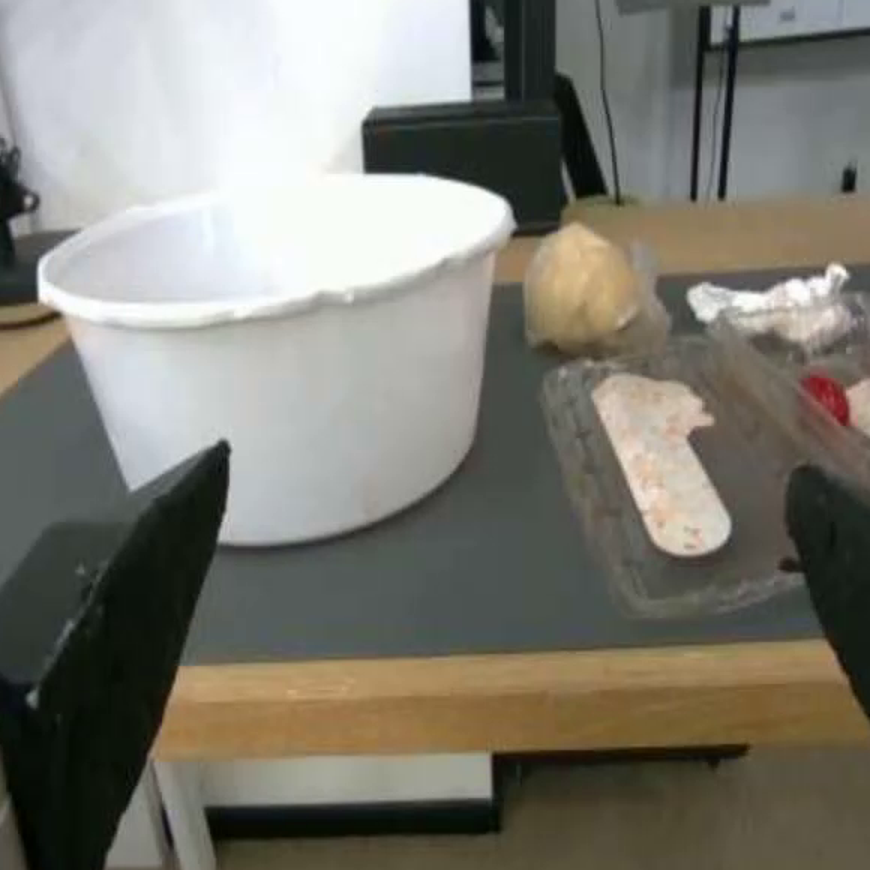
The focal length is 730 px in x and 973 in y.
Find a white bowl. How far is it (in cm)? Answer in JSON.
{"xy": [284, 344], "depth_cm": 28.1}
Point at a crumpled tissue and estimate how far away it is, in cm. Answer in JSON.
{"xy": [780, 303], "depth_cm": 48.2}
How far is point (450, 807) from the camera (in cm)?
123.3
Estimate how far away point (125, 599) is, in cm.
9.1
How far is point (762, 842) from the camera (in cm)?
117.5
